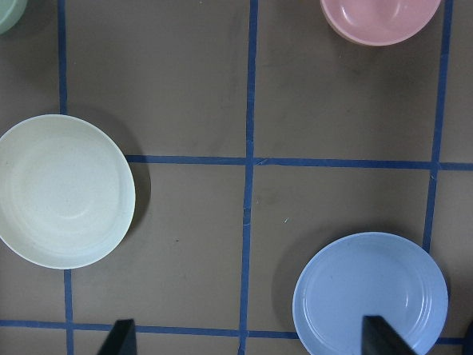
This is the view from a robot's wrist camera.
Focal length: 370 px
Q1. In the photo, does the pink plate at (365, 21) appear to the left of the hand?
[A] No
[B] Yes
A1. [A] No

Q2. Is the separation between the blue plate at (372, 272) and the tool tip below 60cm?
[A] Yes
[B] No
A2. [A] Yes

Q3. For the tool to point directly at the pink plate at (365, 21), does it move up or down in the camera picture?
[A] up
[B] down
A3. [A] up

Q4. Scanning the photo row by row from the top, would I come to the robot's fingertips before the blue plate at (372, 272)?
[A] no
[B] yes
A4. [A] no

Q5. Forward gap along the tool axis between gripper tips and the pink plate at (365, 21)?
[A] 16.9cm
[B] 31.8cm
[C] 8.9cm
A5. [B] 31.8cm

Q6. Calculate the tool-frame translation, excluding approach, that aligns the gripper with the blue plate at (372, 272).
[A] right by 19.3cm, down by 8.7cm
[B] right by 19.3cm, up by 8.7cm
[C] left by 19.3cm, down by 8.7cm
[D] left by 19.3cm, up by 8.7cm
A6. [A] right by 19.3cm, down by 8.7cm

